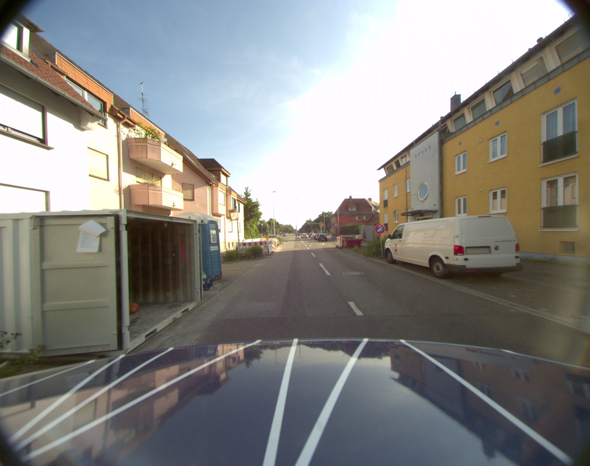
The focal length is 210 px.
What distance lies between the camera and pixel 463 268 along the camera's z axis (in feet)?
18.7

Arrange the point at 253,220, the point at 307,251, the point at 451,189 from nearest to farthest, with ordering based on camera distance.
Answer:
the point at 451,189, the point at 307,251, the point at 253,220

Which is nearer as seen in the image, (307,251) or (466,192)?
(466,192)

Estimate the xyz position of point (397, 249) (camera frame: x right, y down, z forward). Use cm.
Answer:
(441, 63, 901)

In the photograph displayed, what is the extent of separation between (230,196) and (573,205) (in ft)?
79.7

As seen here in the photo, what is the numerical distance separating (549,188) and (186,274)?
14.2 metres

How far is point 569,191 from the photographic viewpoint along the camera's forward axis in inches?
324

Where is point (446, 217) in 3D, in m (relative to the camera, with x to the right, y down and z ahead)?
(10.53, -1.23, 14.51)

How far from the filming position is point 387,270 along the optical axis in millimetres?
8845

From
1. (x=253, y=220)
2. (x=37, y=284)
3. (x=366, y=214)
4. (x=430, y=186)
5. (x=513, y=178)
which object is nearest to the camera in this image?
(x=37, y=284)

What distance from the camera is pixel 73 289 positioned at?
2.49 meters

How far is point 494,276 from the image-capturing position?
5580mm

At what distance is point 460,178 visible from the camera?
13.2 metres

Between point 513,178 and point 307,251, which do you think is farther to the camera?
point 307,251

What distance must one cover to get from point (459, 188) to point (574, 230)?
19.8 ft

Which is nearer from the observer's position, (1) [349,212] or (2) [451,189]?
(2) [451,189]

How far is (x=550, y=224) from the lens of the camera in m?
8.59

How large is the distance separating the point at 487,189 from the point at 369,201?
45.1 metres

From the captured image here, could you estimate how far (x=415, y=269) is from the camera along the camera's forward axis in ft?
29.0

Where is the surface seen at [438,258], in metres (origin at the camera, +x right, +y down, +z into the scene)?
(4.41, 0.73, 6.41)

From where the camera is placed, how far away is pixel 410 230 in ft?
26.7

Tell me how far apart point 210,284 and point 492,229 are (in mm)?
8104

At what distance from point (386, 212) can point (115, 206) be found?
24.3 m
